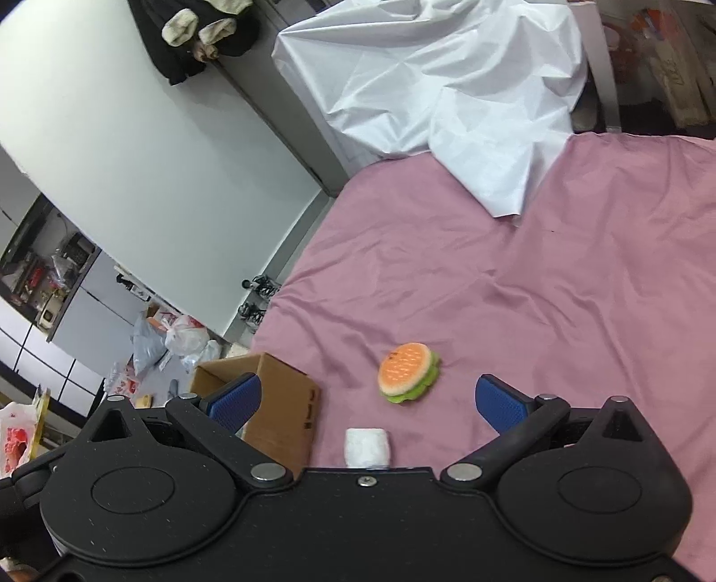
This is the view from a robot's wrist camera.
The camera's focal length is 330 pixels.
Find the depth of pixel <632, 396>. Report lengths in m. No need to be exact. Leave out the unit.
0.18
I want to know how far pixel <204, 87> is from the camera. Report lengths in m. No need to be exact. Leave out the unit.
1.15
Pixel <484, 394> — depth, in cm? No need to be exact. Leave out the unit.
12
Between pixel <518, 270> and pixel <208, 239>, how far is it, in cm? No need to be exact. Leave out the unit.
133
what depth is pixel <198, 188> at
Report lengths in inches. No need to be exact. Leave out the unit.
49
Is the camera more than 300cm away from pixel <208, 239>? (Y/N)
N
